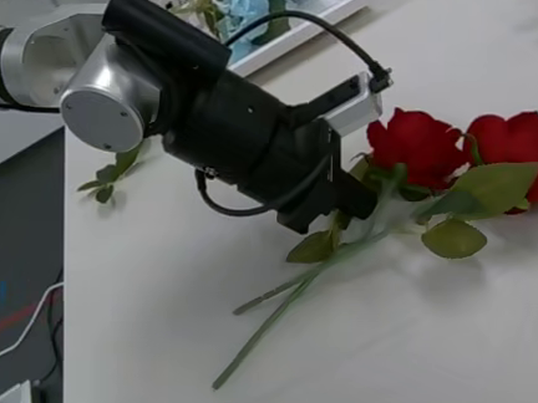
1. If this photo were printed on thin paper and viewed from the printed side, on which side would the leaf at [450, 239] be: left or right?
Right.
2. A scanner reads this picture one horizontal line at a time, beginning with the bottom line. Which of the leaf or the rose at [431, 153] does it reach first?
The leaf.
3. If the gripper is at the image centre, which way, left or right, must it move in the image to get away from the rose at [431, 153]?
Left.
